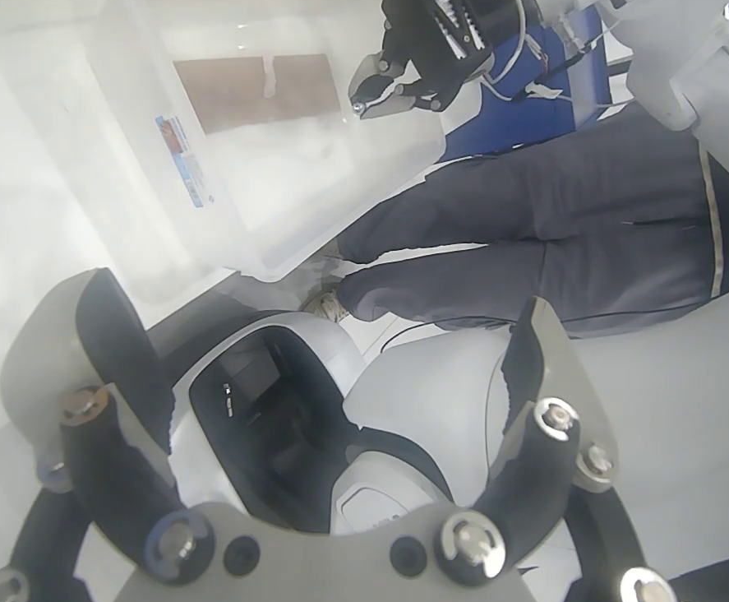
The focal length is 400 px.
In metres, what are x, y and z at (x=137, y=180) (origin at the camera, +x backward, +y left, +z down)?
(-0.270, 0.166, -0.088)

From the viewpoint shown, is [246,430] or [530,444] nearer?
[530,444]

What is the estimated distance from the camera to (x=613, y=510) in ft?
0.263

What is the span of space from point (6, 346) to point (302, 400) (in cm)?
73.6

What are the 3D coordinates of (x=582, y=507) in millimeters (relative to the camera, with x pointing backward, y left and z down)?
(-82, -44, 41)

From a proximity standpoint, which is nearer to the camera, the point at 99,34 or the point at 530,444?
the point at 530,444

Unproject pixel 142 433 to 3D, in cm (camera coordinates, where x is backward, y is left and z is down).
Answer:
(-7.8, 4.6, 2.8)

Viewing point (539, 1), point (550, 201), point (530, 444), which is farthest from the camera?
point (550, 201)

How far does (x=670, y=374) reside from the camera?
1.132 feet

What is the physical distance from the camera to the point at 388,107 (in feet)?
1.135

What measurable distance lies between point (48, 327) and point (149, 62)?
0.178 m

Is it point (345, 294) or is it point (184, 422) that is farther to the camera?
point (345, 294)

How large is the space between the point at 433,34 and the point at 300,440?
84.2 cm

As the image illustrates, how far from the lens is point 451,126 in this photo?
2.190 feet

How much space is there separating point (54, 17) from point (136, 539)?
0.324 m

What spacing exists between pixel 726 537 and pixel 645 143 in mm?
593

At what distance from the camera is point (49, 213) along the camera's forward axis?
0.747 feet

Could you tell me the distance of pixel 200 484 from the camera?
2.123 feet

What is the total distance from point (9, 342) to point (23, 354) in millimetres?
197

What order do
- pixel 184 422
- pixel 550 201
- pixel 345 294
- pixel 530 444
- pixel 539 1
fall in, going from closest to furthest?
pixel 530 444 → pixel 539 1 → pixel 184 422 → pixel 550 201 → pixel 345 294

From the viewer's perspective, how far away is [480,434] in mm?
382

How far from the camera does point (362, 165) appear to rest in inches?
18.55

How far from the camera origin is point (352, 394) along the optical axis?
1.676 ft
